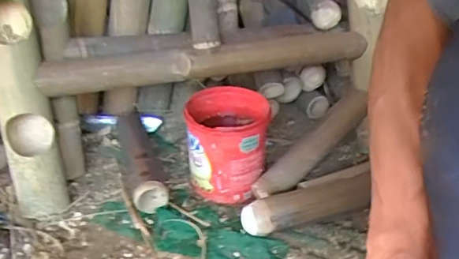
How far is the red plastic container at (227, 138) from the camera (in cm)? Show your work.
Edge pixels: (227, 85), (227, 204)
Actual span ≈ 20.5 cm
Span in pixels = 204 − 85 = 119 px
Focal length ≈ 470 px
Depth = focal length × actual span ÷ span in pixels = 470 × 20.5 ÷ 119 = 81.0 cm
